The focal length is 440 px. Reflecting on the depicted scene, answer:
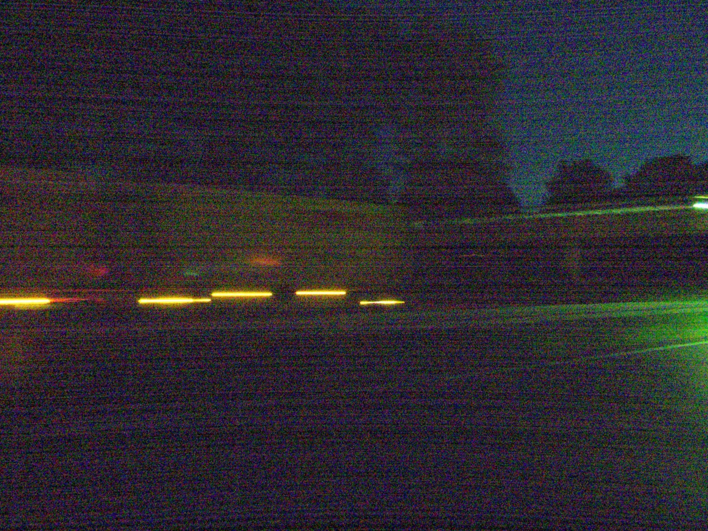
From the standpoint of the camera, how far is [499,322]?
25.2 ft

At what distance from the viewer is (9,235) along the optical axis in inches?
430

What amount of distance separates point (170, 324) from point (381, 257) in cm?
1073

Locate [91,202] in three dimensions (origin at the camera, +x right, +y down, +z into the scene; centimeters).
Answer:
(-673, -156, 1167)

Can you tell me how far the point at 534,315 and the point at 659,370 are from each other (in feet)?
7.54

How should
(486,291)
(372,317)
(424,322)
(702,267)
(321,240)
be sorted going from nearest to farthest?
(372,317)
(424,322)
(321,240)
(486,291)
(702,267)

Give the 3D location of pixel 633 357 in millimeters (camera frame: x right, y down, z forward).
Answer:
(4739, 1499, 7097)

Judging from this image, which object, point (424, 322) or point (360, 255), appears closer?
point (424, 322)

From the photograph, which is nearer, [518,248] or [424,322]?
[424,322]

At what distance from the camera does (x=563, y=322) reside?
943 centimetres

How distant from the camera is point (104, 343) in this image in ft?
16.6

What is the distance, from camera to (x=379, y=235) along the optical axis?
50.7 ft

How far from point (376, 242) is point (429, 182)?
10.4m

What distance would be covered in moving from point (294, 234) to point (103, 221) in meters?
5.12

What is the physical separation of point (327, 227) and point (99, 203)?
6.37 metres

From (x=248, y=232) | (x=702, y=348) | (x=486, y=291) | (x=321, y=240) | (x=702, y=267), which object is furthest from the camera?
(x=702, y=267)

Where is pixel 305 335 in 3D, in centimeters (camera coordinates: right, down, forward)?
(-66, 93, 606)

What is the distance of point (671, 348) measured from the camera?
7.82m

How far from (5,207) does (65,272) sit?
6.19ft

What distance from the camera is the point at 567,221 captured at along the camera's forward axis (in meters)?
32.9

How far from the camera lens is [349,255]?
1496 centimetres

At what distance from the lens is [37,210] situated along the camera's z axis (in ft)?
36.6

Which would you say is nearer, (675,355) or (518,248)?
(675,355)
